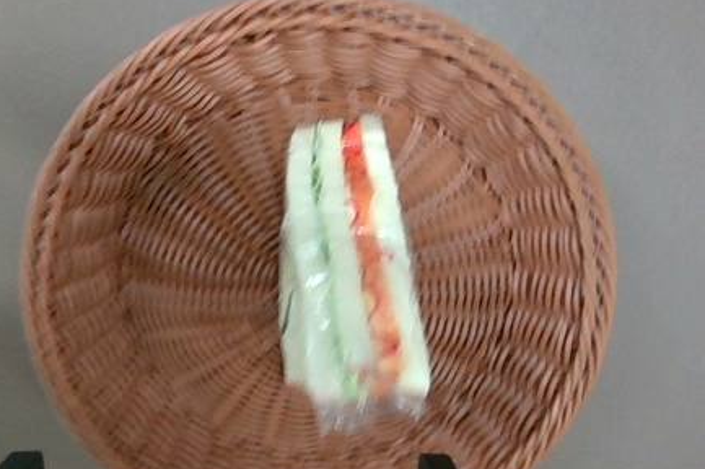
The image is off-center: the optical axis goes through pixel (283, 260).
- Quick one: the triangular white-bread sandwich relative to the gripper fingertips, in millimetres, axes x forward, y left, z up?
= (102, -40, 52)
